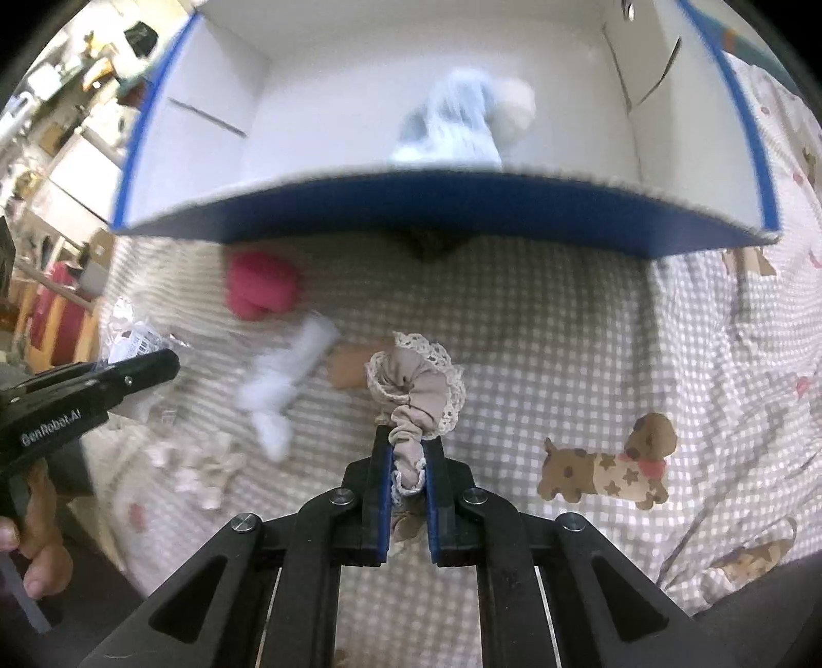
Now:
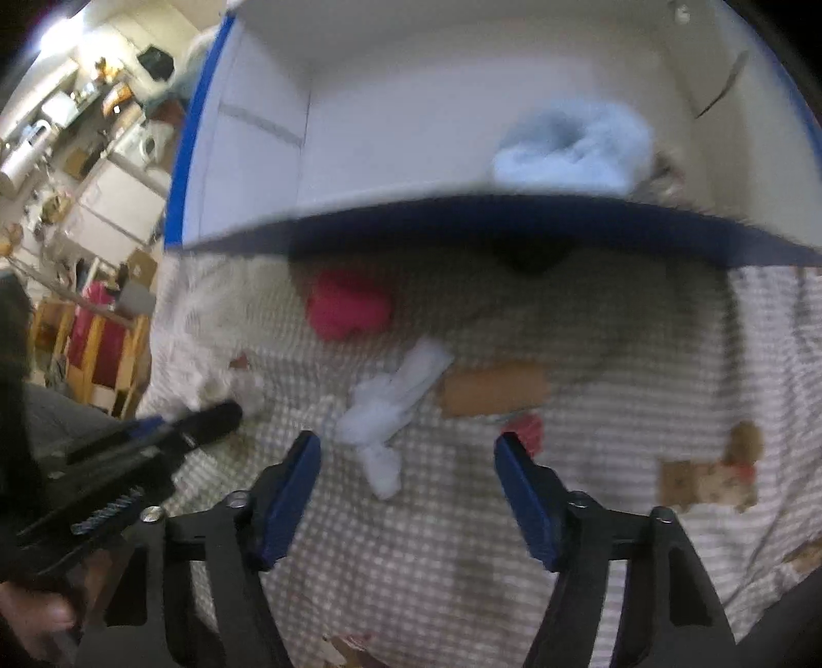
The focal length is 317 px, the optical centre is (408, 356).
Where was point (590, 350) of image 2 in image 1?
[478, 332]
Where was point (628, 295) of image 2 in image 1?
[526, 282]
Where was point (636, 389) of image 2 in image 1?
[525, 373]
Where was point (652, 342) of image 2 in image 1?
[548, 328]
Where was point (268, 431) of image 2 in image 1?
[187, 399]
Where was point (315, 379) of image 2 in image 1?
[229, 354]
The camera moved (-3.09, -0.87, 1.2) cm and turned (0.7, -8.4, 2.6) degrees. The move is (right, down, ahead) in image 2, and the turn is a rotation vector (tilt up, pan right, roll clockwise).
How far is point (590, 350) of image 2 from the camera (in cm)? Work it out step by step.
In image 1: (478, 332)
Lens distortion: too large to triangulate
Estimated depth ≈ 13.2 cm
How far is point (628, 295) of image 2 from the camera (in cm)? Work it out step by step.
In image 1: (526, 282)
Lens distortion: too large to triangulate
Estimated depth ≈ 13.1 cm
